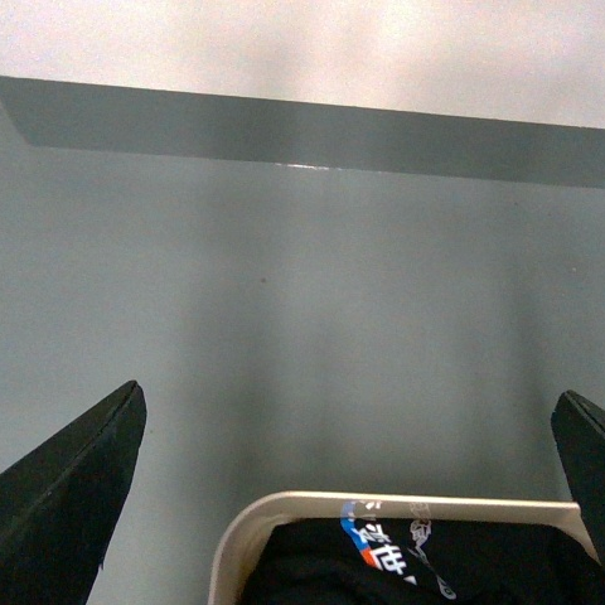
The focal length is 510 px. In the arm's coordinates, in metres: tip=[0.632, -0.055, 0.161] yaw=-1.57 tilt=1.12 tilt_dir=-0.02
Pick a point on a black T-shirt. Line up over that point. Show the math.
Black T-shirt: pixel (426, 567)
Going straight down, the gripper lands at: (284, 589)
Offset right in the image ≈ 0.126 m
Offset up in the image ≈ 0.020 m
Image right, in the arm's axes = (cos(yaw), sin(yaw)) = (cos(-1.57), sin(-1.57)) = (0.001, -1.000)
Image up, in the arm's axes = (-sin(yaw), cos(yaw)) = (1.000, 0.001)
Move = offset right × image right + offset up × image up = 0.126 × (0.001, -1.000) + 0.020 × (1.000, 0.001) = (0.020, -0.126) m
Target = tip + move = (0.632, -0.055) + (0.020, -0.126) = (0.652, -0.181) m
Distance to move = √(0.020² + (-0.126)²) = 0.128 m
Lined up to begin with (within 0.02 m)? 0.128 ≥ 0.02, so no
